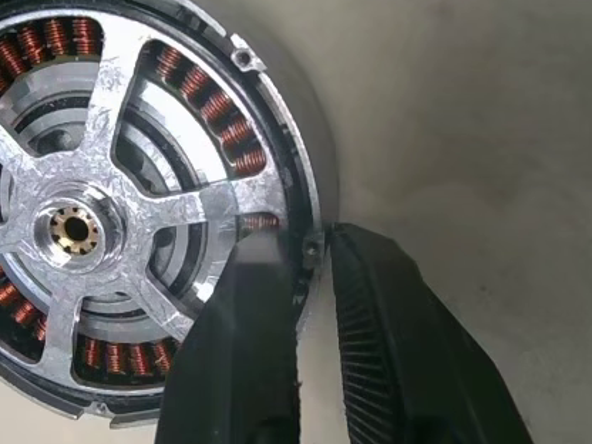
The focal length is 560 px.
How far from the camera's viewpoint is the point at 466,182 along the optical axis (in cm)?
10.2

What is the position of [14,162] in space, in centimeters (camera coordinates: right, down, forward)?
(-5.5, -1.2, 10.5)

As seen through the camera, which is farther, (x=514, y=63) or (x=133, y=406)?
(x=133, y=406)

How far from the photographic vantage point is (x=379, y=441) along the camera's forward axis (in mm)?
69

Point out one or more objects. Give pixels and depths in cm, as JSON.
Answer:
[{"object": "motor housing", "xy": [96, 207], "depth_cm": 10.2}]

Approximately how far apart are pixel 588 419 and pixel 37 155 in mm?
109

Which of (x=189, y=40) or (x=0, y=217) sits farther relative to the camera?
(x=0, y=217)

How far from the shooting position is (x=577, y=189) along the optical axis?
92mm

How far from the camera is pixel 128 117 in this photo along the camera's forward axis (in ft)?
0.340

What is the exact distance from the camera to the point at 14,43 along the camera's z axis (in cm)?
10.2

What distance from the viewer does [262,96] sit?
0.096 metres

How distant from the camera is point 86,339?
0.121 m

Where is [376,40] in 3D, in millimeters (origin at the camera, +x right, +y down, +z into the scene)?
(15, -34, 105)

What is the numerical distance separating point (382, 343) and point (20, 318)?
88 millimetres

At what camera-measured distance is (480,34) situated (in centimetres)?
9.5

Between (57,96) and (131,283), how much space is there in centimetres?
4.0
